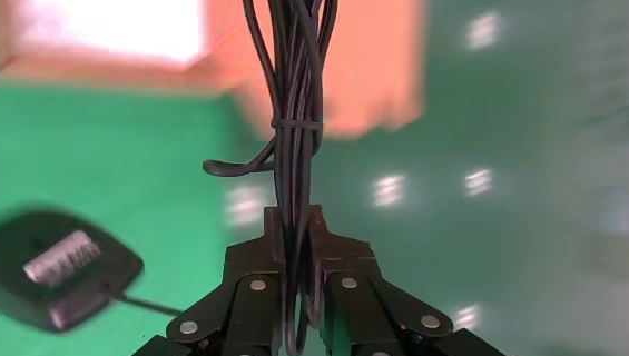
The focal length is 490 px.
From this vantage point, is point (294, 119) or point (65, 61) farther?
point (65, 61)

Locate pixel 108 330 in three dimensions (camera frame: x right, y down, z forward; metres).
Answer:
(-0.180, 0.134, 0.399)

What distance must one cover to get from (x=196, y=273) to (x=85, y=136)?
6.63 inches

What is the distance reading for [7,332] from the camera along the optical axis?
338 mm

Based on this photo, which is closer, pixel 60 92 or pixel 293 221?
pixel 293 221

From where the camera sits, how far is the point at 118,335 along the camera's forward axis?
405 mm

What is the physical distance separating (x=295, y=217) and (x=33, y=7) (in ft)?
1.051

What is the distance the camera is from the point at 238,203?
50.3cm

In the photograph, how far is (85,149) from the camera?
382 mm

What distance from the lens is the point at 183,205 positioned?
0.452 meters

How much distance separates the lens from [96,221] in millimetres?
390

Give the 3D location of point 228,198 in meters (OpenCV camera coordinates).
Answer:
(-0.089, 0.021, 0.493)

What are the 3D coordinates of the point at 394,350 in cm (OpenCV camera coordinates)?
(1.5, 3.3, 9.1)

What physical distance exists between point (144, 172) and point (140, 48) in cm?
10.7

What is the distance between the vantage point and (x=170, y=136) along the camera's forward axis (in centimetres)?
44.1

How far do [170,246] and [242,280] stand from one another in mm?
348

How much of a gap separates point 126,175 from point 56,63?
104 mm

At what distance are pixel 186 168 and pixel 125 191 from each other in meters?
0.066

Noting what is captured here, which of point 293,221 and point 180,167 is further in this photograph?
point 180,167

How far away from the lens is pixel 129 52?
40.7 centimetres

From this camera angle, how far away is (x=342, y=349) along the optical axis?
10.1 centimetres
